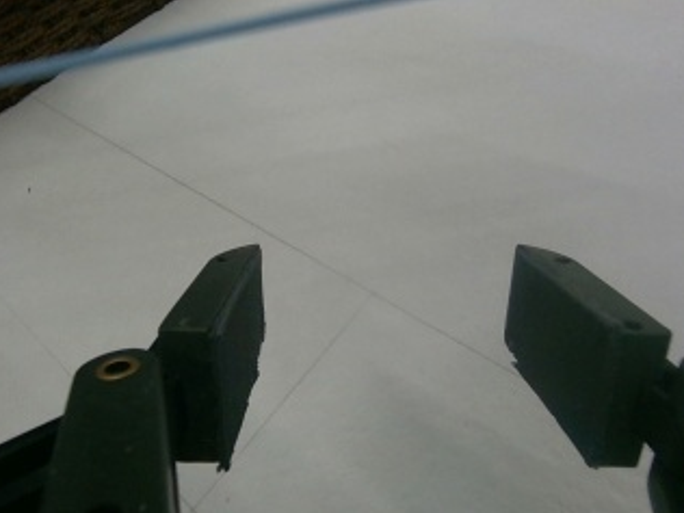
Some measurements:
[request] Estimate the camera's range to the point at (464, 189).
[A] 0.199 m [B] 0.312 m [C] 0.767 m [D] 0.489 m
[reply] A
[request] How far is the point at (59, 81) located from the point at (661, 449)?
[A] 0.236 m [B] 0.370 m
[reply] B
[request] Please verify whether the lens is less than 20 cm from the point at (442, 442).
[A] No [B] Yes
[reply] B
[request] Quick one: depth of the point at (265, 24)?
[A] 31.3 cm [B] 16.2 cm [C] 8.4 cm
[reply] A
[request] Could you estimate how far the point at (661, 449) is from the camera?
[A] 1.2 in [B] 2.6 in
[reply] B
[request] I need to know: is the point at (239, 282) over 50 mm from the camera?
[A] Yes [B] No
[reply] A
